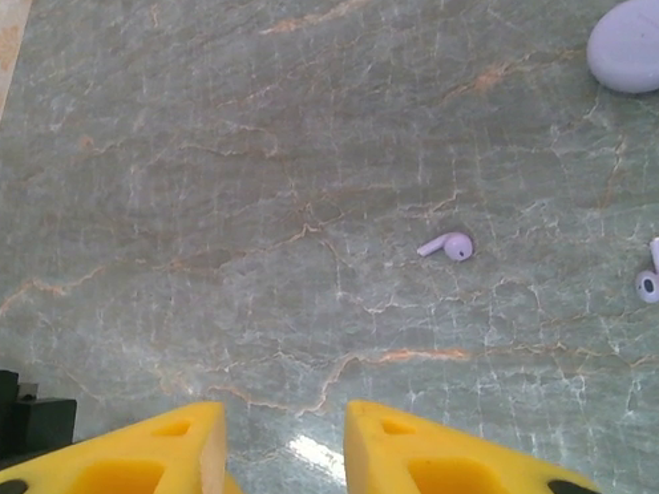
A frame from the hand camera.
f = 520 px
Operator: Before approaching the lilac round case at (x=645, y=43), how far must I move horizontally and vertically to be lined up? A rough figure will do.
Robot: 0.18 metres right; 0.04 metres up
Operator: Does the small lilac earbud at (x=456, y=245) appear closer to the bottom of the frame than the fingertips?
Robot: no
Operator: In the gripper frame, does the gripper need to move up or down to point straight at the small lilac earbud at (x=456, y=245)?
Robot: down
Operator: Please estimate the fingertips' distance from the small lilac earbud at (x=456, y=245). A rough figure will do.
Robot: 0.23 metres
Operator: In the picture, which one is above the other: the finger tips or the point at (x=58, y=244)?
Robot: the point at (x=58, y=244)
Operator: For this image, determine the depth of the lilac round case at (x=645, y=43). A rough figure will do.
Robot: 0.26 metres
